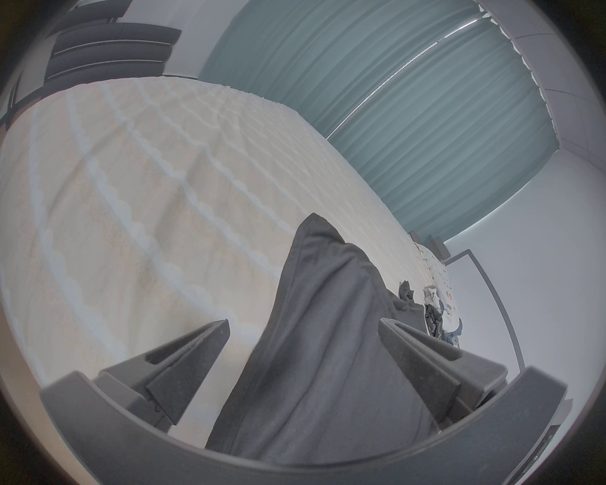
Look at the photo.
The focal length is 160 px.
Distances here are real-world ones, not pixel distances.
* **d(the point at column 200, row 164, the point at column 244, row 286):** 17.5 cm.
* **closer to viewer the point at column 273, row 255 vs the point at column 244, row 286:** The point at column 244, row 286.
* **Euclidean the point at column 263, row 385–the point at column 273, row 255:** 14.1 cm.
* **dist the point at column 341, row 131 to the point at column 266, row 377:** 166.0 cm.
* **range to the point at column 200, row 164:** 19.0 cm.
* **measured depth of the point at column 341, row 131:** 128.1 cm.
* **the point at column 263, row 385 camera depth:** 10.7 cm.
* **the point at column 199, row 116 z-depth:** 24.3 cm.
